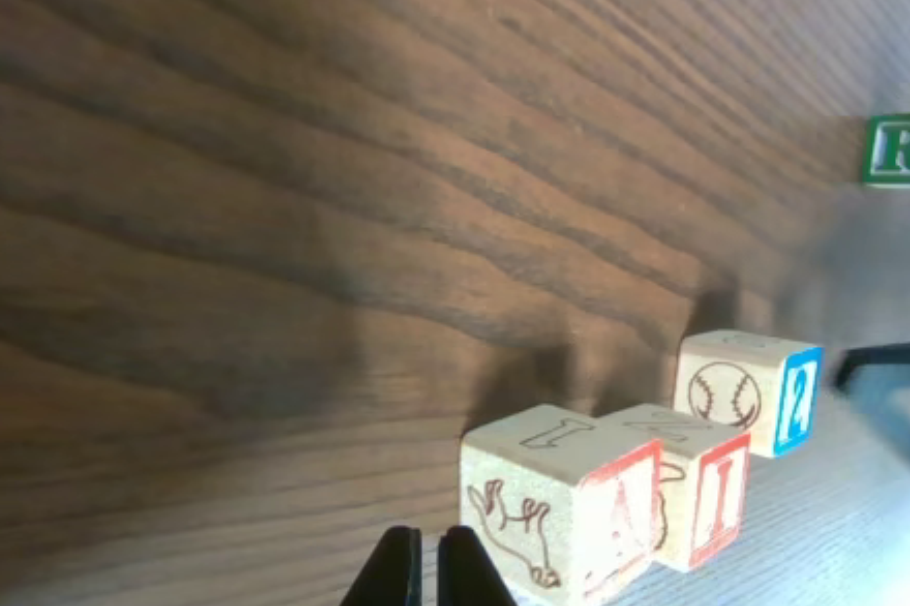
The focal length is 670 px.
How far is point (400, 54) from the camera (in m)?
0.116
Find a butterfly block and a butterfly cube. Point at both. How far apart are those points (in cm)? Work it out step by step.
Butterfly block: at (559, 468), depth ≈ 12.5 cm
Butterfly cube: at (706, 447), depth ≈ 15.7 cm
Offset in the image plane ≈ 4.1 cm
Depth offset = 15.7 − 12.5 = 3.2 cm
Distance = √(offset in the image plane² + depth offset²) = √(4.1² + 3.2²) = 5.2 cm
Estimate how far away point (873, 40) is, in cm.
28.2
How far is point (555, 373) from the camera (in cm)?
16.2
